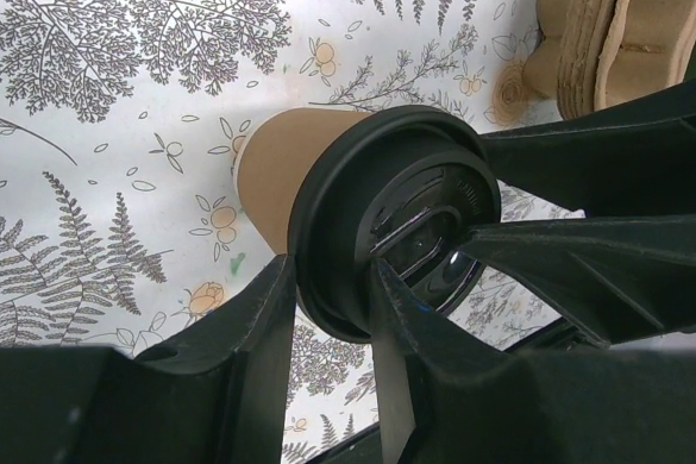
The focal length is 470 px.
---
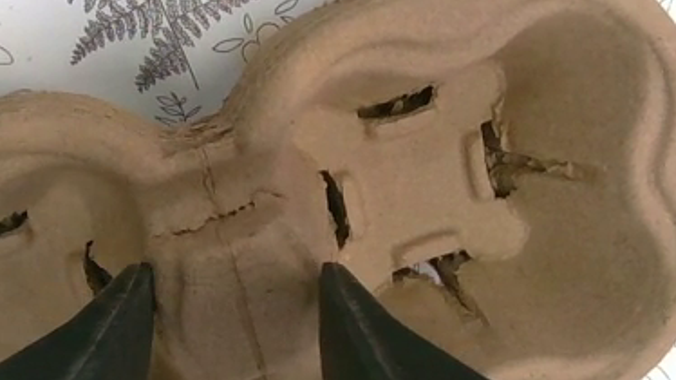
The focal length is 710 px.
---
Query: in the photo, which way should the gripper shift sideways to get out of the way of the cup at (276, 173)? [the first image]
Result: right
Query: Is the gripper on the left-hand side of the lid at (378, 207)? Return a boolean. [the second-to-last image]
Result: True
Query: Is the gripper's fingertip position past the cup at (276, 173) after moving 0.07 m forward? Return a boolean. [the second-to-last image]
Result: True
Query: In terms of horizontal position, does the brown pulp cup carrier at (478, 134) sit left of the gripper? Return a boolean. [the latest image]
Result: False
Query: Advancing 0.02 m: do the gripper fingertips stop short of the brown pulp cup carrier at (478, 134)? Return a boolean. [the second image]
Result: True
